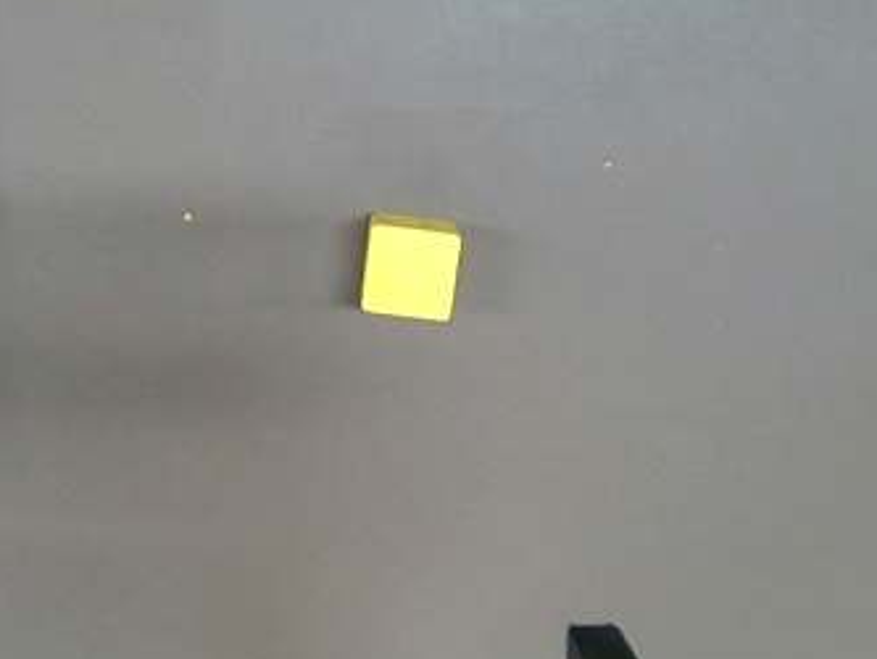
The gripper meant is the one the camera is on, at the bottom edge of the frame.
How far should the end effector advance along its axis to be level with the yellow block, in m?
0.399 m
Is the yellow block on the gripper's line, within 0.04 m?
no
